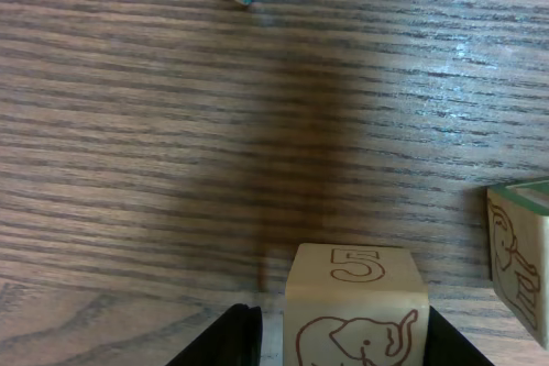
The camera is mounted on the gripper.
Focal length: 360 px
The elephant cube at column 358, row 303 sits 0.025 meters from the gripper's fingertips.
